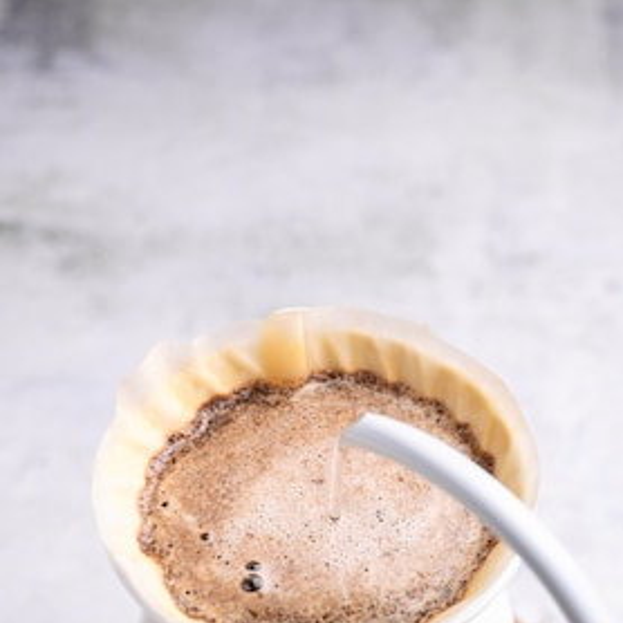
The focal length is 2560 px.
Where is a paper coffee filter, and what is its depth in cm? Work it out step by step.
Position in the image: (294, 361)
Edge pixels: (97, 473), (509, 393)
Size in the image = √((509 - 97)² + (473 - 393)²) = 420 px
Actual size ≈ 11.8 cm
Depth = focal length · actual size / size in the image = 2560 · 11.8 / 420 = 71.9 cm
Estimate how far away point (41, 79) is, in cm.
104.7
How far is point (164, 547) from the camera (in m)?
0.693
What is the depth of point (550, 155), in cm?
103.6
